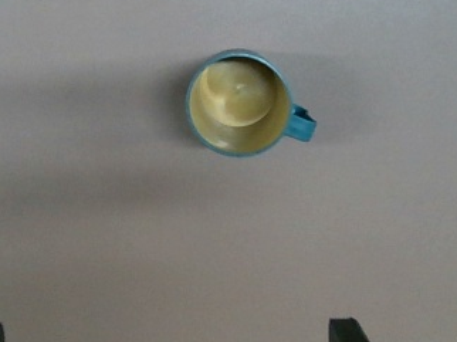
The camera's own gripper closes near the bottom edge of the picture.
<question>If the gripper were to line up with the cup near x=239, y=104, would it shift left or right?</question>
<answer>Right</answer>
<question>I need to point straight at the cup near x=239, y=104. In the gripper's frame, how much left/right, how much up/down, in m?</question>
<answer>Right: 0.045 m, up: 0.041 m</answer>
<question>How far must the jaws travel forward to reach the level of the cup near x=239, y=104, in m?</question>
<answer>Around 0.361 m</answer>
